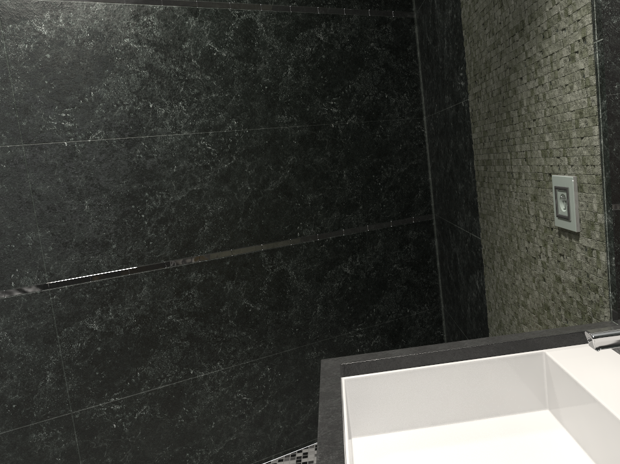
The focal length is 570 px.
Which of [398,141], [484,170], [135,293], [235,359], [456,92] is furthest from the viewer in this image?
[398,141]

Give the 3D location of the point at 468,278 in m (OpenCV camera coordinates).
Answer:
(0.71, 0.21, 2.49)

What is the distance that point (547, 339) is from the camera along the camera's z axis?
1.10 meters

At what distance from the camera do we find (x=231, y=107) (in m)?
2.69

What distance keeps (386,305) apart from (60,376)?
157 cm

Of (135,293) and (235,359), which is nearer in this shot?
(135,293)

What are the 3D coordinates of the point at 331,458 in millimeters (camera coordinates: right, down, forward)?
(30, 307, 775)

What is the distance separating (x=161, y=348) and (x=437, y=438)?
180 centimetres

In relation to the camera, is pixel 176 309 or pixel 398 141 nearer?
pixel 176 309

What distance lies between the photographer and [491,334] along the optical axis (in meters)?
2.18

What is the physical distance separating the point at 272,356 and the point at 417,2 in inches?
78.6

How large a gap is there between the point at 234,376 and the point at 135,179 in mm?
1017

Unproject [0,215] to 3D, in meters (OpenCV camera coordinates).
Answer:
(-1.17, -0.06, 2.35)

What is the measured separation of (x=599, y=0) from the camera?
3.38 feet

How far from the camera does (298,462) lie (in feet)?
9.26

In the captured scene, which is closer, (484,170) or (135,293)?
(484,170)

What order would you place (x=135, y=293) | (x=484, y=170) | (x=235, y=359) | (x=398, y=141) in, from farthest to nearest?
(x=398, y=141)
(x=235, y=359)
(x=135, y=293)
(x=484, y=170)

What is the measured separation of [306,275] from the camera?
2896 mm

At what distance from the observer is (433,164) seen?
305cm

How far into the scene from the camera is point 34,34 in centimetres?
236

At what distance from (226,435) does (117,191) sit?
1235 mm

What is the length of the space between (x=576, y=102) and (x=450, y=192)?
151 cm

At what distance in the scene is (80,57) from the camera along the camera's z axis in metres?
2.43
